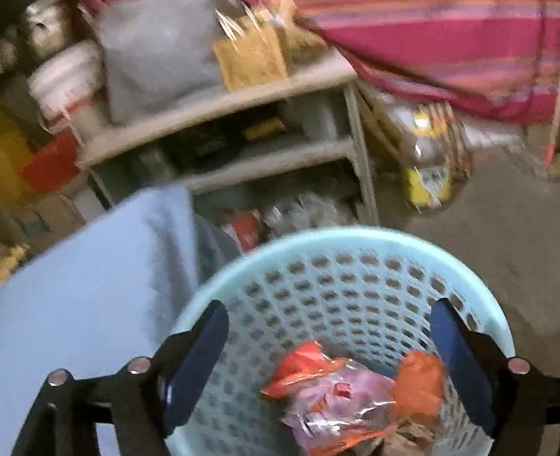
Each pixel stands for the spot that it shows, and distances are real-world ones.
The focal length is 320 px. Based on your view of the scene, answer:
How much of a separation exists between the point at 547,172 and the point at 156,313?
1.351m

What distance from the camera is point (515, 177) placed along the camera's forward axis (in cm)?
97.5

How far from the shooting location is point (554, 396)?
0.050 metres

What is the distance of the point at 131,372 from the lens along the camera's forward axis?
0.075 metres

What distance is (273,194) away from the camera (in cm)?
103.6

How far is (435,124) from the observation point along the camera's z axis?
0.825m

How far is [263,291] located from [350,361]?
0.129 metres

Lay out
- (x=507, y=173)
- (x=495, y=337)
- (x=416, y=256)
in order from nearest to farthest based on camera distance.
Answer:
(x=495, y=337)
(x=416, y=256)
(x=507, y=173)

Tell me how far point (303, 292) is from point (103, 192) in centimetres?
77.1

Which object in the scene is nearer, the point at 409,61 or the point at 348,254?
the point at 348,254

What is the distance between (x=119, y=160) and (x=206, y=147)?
1.042ft

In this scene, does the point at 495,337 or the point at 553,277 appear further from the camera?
the point at 553,277

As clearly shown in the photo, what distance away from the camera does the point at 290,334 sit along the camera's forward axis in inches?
13.44

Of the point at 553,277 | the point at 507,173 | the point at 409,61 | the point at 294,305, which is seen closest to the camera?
the point at 294,305

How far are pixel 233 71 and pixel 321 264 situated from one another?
548 mm

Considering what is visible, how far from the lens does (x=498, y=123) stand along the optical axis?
3.479 ft

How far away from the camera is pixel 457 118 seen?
1055 mm

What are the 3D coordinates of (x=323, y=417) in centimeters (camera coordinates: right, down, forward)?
(3.9, 20.2, 29.1)

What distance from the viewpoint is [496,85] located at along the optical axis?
88.4 centimetres

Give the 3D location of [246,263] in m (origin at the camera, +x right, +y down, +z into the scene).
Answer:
(-0.031, 0.032, 0.287)

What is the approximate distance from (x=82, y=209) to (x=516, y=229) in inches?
51.20

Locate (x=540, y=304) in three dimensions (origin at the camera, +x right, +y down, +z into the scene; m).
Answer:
(0.666, 0.213, 0.594)

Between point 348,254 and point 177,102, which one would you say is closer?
point 348,254
